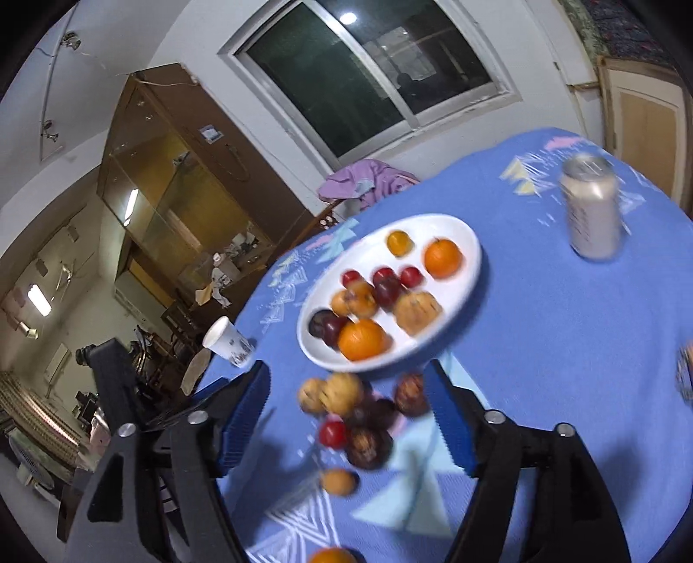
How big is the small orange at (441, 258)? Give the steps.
Actual size ≈ 4.3 cm
Opposite edges: (428, 245), (455, 272)
Apparent size = sqrt((455 - 428)^2 + (272 - 245)^2) = 38 px
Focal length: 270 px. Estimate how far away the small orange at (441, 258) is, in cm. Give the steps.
Depth = focal length * actual size / apparent size = 270 * 4.3 / 38 = 30.6 cm
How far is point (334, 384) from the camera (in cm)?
24.0
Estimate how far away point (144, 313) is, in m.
3.542
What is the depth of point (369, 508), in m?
0.167
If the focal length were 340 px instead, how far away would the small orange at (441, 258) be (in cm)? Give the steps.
Depth = focal length * actual size / apparent size = 340 * 4.3 / 38 = 38.5 cm
